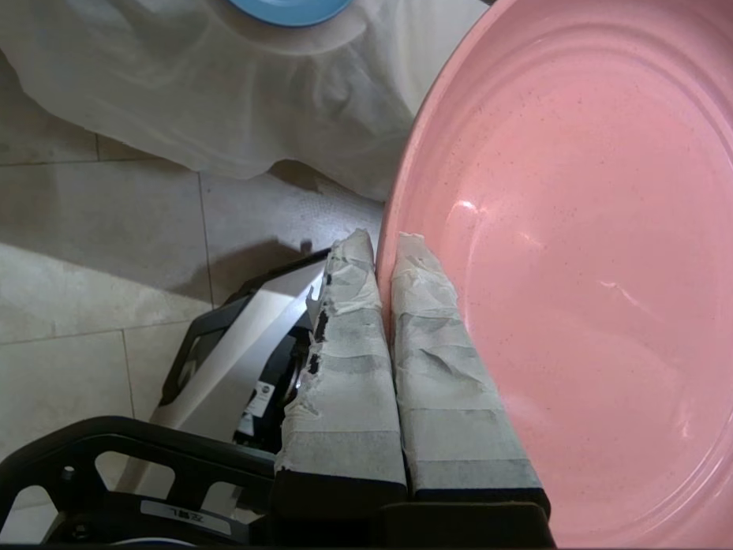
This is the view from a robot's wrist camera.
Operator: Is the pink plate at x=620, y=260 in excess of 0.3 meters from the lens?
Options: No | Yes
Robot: No
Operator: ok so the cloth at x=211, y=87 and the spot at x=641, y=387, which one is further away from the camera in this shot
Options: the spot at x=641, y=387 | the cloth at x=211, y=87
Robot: the cloth at x=211, y=87
